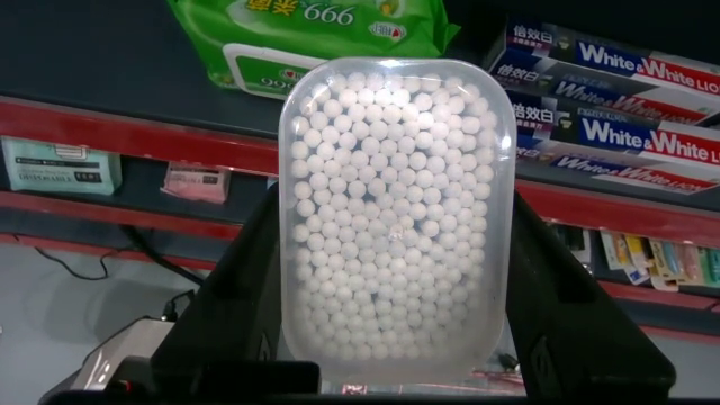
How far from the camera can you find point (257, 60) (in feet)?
0.929

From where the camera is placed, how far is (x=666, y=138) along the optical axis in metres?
0.321

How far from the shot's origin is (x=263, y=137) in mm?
347

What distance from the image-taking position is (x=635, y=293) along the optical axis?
0.780 meters

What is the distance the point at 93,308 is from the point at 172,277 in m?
0.264

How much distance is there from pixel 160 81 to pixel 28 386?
1375 mm

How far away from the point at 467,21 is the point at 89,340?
1.446 m

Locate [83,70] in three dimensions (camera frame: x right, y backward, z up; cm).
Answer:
(-25.1, -34.9, 12.8)

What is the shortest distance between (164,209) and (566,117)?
0.691 meters

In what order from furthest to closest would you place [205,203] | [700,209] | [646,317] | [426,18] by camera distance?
[646,317] > [205,203] > [700,209] > [426,18]

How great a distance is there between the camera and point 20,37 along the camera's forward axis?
13.97 inches

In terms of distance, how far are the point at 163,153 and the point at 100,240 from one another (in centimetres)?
101.5

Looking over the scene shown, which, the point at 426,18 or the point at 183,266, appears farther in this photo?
the point at 183,266

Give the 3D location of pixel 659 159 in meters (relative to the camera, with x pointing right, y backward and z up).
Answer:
(0.268, -0.320, 0.042)

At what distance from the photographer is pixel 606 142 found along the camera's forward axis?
31.4 centimetres

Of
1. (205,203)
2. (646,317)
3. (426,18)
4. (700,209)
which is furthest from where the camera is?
(646,317)

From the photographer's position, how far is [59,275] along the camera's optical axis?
1.257 metres

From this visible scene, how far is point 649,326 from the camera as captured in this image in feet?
3.606

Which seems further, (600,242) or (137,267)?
(137,267)

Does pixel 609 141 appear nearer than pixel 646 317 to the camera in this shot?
Yes

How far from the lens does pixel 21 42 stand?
13.89 inches

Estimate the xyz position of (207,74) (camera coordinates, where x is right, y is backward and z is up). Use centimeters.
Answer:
(-14.0, -35.9, 12.7)

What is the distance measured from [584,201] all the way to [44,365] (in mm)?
1566
